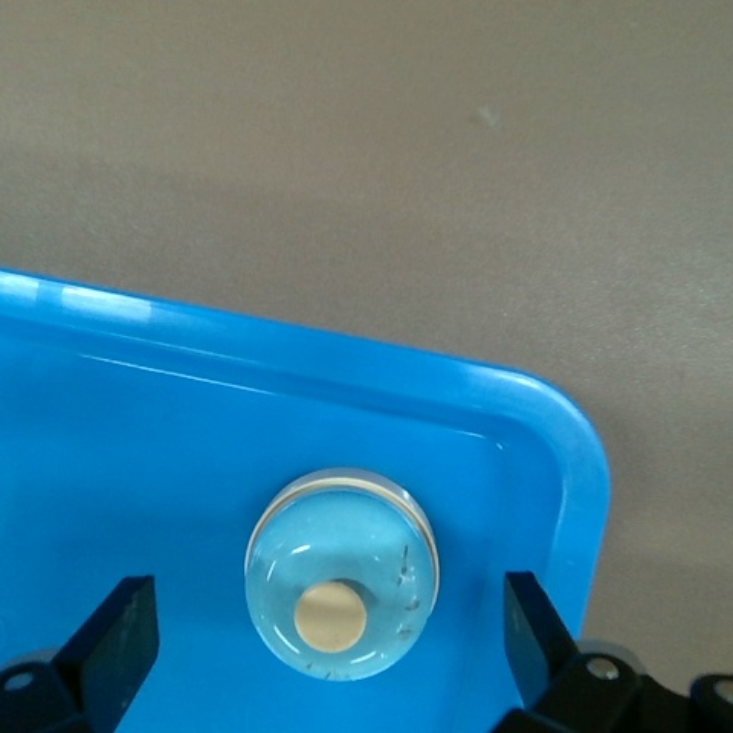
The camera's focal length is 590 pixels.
Question: would the pale blue bell located at (x=342, y=571) be more than 38 millimetres across
Answer: yep

Question: Depth to the pale blue bell located at (x=342, y=571), please.
Answer: 166 millimetres

Question: How far is the blue tray located at (x=60, y=458) from where the picture was taken?
Answer: 207 millimetres

